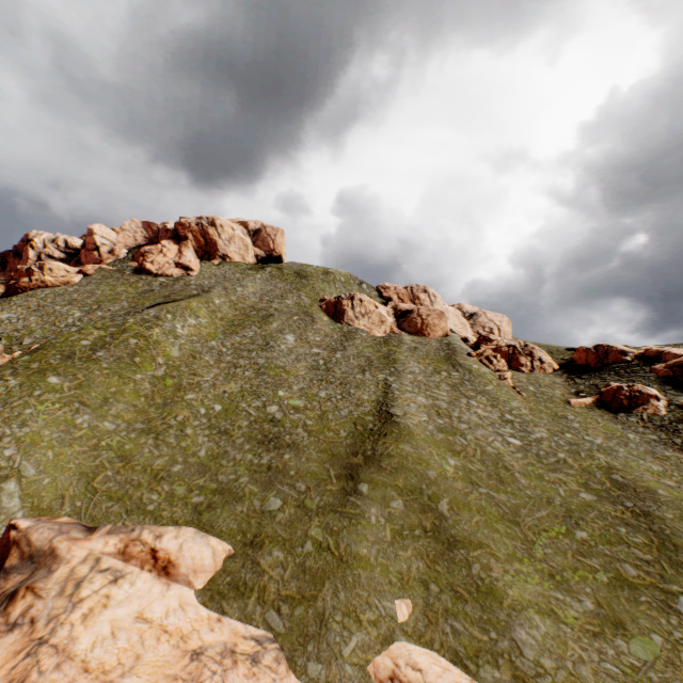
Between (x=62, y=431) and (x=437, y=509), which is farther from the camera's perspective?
(x=62, y=431)

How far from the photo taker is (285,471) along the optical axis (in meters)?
27.5

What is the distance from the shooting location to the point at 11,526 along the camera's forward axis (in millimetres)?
17641

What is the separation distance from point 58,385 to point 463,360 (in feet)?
157

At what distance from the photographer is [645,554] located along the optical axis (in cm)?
2131

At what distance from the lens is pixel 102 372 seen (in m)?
34.5

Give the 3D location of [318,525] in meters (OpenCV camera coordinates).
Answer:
(-1.49, 11.95, 22.17)

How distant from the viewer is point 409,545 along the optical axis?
21.2 metres

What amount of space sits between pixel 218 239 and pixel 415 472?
2819 inches

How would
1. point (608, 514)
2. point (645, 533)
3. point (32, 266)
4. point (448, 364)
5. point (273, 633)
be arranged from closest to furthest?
point (273, 633) < point (645, 533) < point (608, 514) < point (448, 364) < point (32, 266)

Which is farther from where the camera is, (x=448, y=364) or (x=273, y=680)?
(x=448, y=364)

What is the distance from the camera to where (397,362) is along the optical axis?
159 ft

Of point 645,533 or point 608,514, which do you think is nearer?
point 645,533

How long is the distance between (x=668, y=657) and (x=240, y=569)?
21226 mm

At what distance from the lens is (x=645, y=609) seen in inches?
707

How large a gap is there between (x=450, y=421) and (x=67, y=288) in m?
68.1

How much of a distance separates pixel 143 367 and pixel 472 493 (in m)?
34.9

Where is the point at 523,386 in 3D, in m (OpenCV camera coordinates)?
(25.48, 6.35, 47.81)

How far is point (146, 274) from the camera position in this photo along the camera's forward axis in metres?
70.5

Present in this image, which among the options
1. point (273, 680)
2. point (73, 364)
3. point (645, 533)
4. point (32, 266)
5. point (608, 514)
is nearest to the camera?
point (273, 680)

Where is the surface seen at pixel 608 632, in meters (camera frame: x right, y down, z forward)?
(13.30, 14.46, 16.98)

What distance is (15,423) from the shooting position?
25.7 m

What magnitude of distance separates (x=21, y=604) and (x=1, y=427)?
53.7ft
